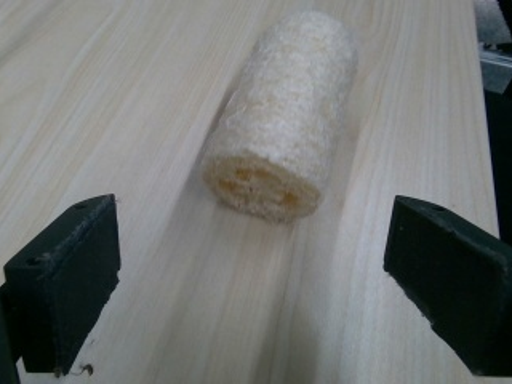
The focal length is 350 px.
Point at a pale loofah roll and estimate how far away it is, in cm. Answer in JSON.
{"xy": [268, 156], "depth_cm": 11.1}
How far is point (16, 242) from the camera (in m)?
0.14
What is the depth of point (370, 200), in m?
0.16
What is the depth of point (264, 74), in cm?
13.1
